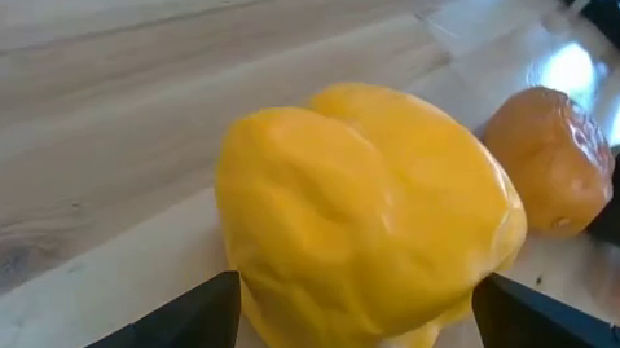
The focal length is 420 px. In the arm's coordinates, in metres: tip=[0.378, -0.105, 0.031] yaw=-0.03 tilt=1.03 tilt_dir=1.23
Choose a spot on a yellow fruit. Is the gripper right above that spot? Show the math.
Yellow fruit: pixel (369, 233)
Spot straight below the gripper: (365, 291)
Error right in the picture ≈ -0.014 m
Error up in the picture ≈ 0.001 m
Picture right, in the arm's axes = (cos(yaw), sin(yaw)) = (cos(-0.03), sin(-0.03)) = (1.000, -0.030)
Picture up, in the arm's axes = (-sin(yaw), cos(yaw)) = (0.030, 1.000)
Move = error right × picture right + error up × picture up = -0.014 × (1.000, -0.030) + 0.001 × (0.030, 1.000) = (-0.014, 0.001) m
Goal = tip + move = (0.378, -0.105) + (-0.014, 0.001) = (0.364, -0.104) m
Distance to move = √((-0.014)² + 0.001²) = 0.014 m
Lined up (within 0.02 m)? 0.014 < 0.02, so yes
